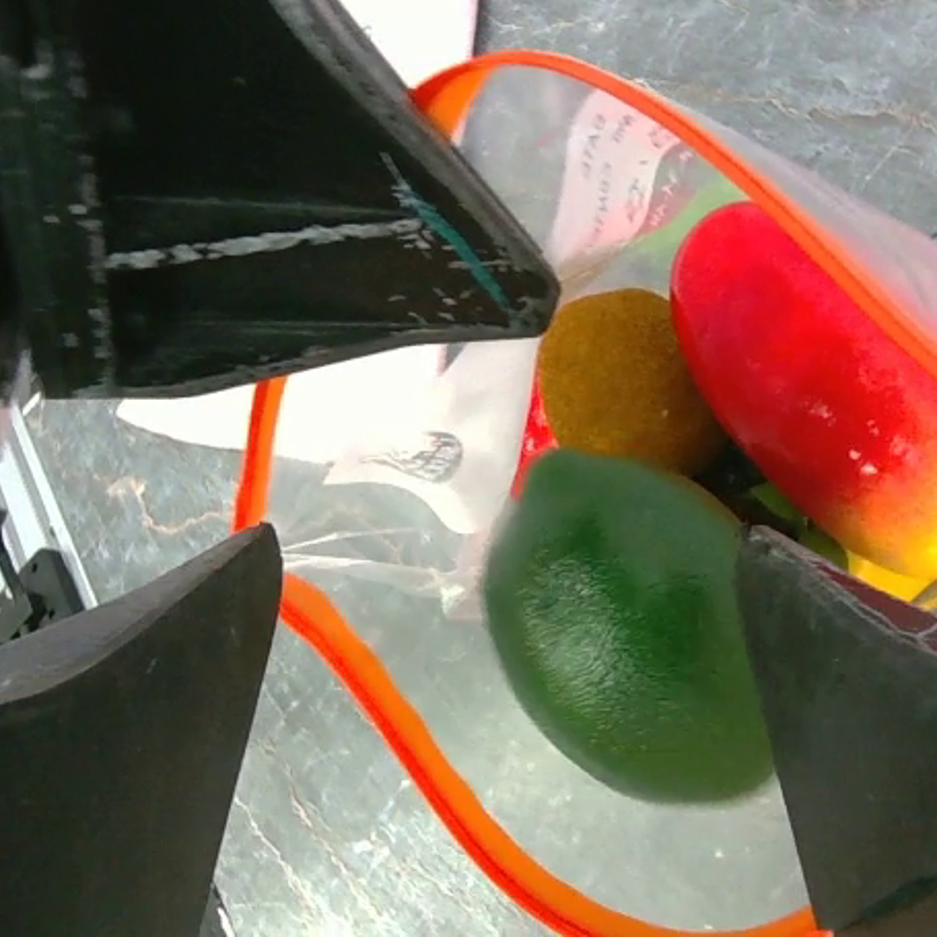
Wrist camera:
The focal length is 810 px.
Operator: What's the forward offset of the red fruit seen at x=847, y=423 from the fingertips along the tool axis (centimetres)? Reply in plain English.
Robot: In the gripper's forward direction, the gap from the tips to the red fruit seen at x=847, y=423 measures 4.0 centimetres.
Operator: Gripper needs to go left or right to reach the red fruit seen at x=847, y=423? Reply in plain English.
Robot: In the photo, the red fruit seen at x=847, y=423 is found to the right of the gripper.
